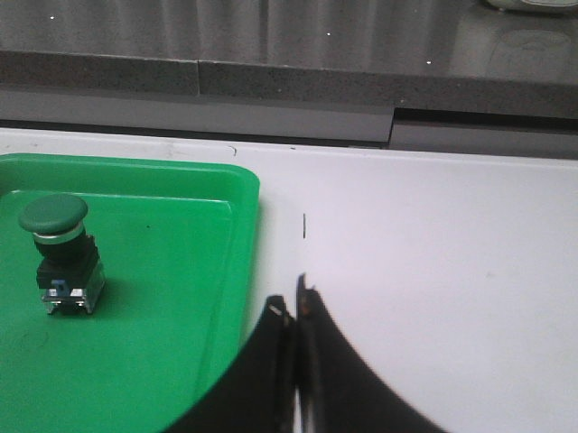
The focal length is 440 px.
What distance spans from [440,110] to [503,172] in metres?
0.099

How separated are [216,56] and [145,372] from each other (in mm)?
355

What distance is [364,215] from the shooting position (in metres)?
0.419

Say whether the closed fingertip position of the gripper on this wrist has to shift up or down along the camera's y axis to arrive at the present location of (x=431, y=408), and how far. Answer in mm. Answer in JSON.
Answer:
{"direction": "down", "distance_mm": 85}

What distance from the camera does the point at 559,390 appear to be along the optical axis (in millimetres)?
272

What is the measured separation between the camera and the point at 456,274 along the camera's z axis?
354 millimetres

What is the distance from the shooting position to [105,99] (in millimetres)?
518

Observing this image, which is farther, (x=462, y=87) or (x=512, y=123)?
(x=512, y=123)

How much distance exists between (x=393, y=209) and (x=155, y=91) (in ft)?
0.957

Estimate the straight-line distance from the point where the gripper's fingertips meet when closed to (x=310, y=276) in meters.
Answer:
0.231

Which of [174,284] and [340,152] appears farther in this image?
[340,152]

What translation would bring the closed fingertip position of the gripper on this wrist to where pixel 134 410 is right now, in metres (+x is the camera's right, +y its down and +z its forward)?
(-0.086, 0.080, 0.129)

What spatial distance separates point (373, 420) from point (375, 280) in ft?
0.951

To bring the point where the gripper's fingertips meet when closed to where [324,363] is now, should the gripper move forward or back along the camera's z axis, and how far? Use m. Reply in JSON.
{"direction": "back", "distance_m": 0.037}

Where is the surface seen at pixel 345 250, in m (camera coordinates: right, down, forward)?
(0.050, 0.037, 0.374)

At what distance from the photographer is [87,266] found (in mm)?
288

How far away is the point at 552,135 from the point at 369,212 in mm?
270

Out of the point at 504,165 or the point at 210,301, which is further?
the point at 504,165

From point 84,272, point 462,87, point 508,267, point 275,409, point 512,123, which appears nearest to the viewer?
point 275,409

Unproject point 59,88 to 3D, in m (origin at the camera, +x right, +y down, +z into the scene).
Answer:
(-0.259, -0.134, 0.511)

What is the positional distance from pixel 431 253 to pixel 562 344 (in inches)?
4.35

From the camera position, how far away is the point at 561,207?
0.446 metres

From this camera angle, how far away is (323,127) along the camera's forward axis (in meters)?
0.535

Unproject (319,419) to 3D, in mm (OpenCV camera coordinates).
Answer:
(5, 31, 65)

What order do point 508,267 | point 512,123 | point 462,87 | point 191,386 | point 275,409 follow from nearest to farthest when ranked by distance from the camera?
1. point 275,409
2. point 191,386
3. point 508,267
4. point 462,87
5. point 512,123

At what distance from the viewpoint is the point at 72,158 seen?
418 mm

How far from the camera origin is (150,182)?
417 mm
